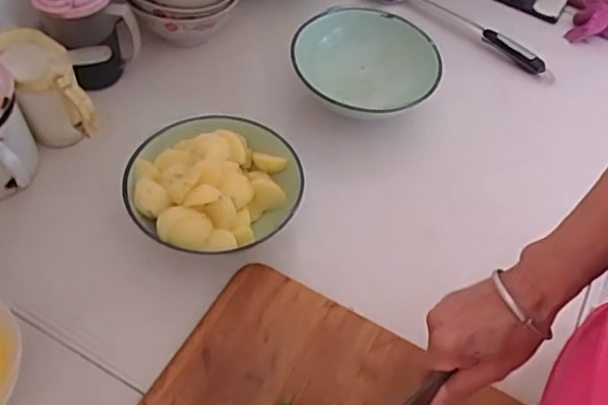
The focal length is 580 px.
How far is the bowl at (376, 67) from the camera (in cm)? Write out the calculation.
Opposite edges: (291, 61), (442, 61)
Real size ≈ 19.0 cm
Size in the image = 442 - 291 = 151 px
Distance from the camera = focal length × real size / size in the image = 580 × 19.0 / 151 = 73.0 cm
